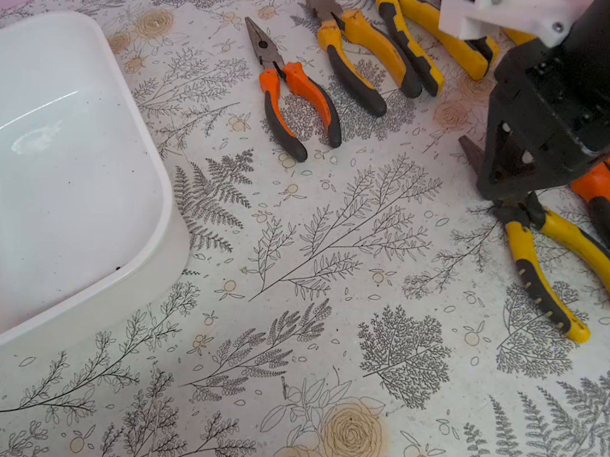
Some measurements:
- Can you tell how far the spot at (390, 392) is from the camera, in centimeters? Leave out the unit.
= 22.6
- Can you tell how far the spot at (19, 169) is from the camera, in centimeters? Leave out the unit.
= 32.9
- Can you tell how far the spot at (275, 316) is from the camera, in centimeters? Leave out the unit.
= 25.5
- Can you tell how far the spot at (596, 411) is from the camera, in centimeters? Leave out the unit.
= 21.0
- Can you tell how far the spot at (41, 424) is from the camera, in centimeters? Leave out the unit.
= 24.0
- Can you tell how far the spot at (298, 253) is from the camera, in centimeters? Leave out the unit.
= 27.3
